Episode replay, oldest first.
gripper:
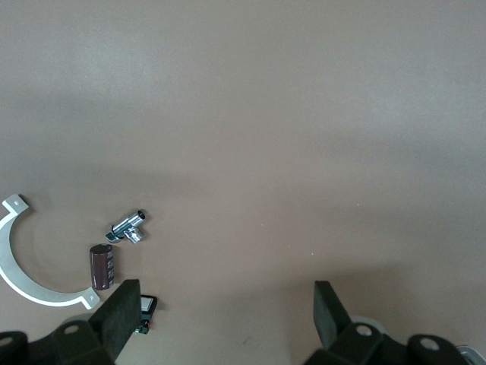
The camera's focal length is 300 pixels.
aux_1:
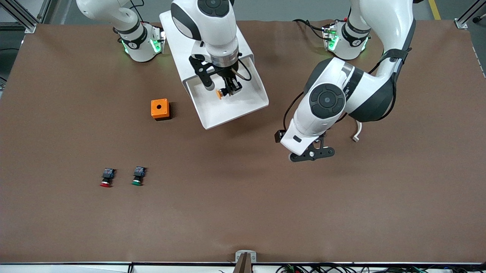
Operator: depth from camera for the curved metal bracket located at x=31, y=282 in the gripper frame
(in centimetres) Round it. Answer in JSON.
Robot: {"result_cm": 46}
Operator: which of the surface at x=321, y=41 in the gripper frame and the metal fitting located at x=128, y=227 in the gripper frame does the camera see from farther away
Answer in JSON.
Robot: {"result": "metal fitting located at x=128, y=227 in the gripper frame"}
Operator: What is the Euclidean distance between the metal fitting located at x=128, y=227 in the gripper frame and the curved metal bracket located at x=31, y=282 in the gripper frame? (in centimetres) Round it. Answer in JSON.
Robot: {"result_cm": 20}
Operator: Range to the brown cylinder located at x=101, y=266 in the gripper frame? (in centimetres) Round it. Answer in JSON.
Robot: {"result_cm": 42}
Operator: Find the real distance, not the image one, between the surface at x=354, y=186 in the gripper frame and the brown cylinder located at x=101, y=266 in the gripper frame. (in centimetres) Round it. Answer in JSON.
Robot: {"result_cm": 37}
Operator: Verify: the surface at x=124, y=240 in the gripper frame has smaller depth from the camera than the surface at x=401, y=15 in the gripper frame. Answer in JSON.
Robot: {"result": false}
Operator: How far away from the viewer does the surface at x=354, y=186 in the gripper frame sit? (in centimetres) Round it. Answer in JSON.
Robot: {"result_cm": 40}
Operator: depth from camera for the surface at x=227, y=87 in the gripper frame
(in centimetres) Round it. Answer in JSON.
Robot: {"result_cm": 37}
